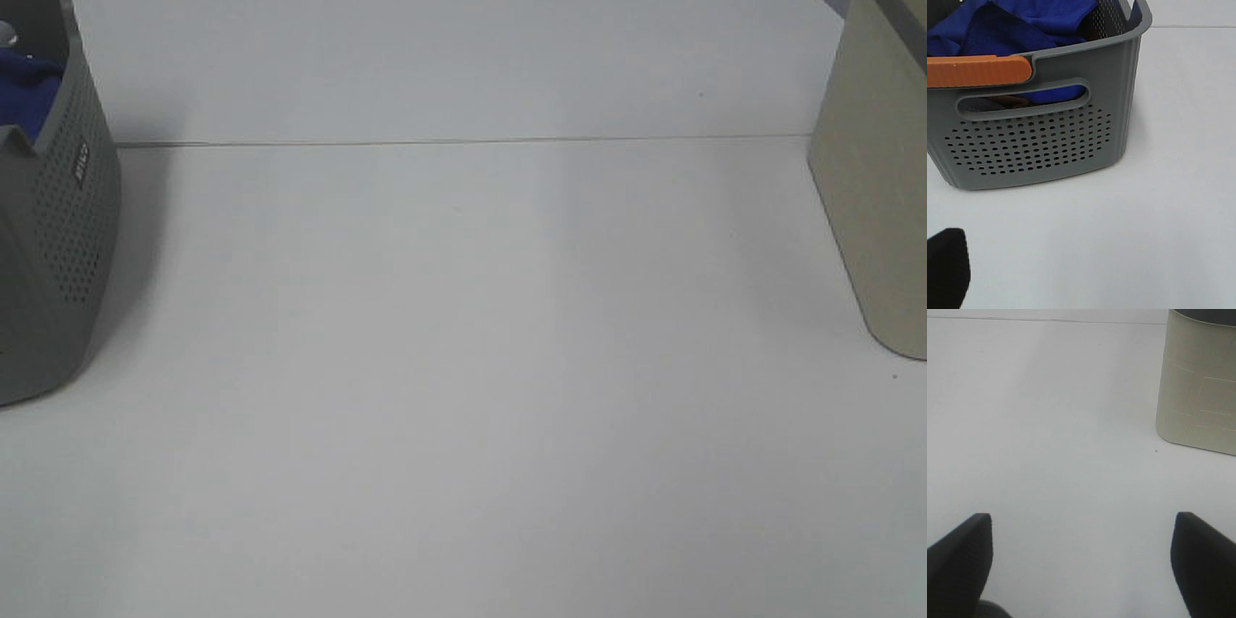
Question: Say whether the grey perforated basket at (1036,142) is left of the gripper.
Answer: yes

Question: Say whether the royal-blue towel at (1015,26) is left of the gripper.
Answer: yes

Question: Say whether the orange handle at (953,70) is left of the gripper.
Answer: yes

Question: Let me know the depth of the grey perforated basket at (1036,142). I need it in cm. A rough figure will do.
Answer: 38

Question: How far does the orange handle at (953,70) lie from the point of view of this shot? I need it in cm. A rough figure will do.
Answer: 29

